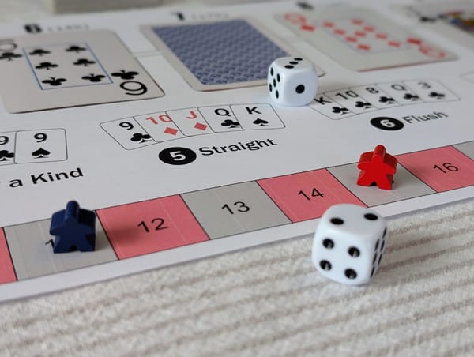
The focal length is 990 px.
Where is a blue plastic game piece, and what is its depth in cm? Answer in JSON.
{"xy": [73, 229], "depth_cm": 28.9}
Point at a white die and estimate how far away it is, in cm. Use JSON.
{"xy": [349, 244], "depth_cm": 28.5}
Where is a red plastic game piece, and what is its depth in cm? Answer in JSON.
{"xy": [377, 168], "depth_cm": 32.9}
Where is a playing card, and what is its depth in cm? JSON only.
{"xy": [362, 38], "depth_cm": 45.6}
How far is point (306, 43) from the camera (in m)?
0.45
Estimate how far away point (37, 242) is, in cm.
29.6
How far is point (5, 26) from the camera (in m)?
0.44
